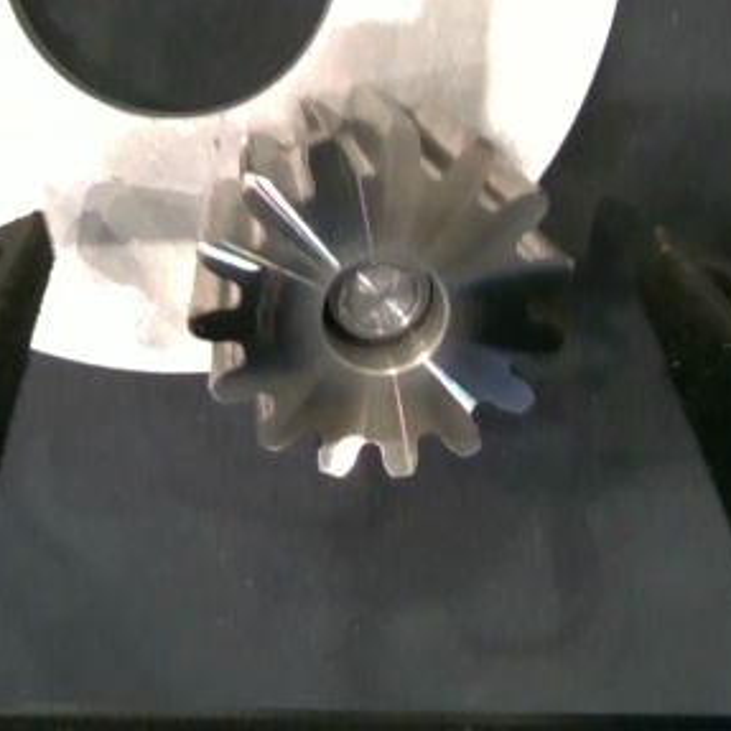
**Question:** is the smaller gear at (x=383, y=271) over 7 cm wide
**Answer:** no

